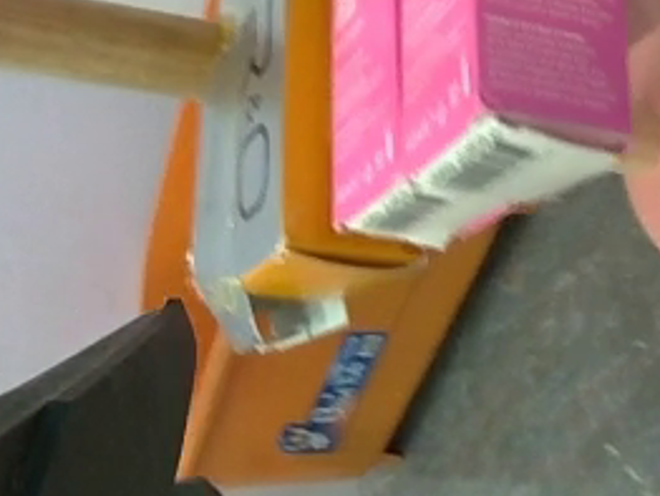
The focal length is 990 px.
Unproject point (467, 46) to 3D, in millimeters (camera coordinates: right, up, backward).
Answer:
(25, 36, -173)

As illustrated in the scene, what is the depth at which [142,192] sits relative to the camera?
0.893 metres

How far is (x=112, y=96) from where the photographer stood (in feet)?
2.967

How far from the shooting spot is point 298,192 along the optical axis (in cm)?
24.5

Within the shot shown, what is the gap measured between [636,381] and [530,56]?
1.116 ft

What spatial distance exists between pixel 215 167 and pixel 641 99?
0.221 meters

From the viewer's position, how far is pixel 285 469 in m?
0.688

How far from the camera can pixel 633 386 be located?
477 mm

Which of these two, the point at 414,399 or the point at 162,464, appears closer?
the point at 162,464

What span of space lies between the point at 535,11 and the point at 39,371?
721mm

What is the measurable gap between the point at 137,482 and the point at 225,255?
0.173m

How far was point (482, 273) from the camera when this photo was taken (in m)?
0.639

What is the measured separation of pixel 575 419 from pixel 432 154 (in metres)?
0.372

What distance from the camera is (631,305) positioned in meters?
0.483

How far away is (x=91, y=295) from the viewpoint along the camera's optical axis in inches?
33.81

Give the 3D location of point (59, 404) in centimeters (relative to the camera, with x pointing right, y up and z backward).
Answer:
(-2.8, -1.6, -11.0)

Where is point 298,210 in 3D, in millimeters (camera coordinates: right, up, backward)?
(-7, 9, -244)

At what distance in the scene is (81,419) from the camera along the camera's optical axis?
0.114 meters
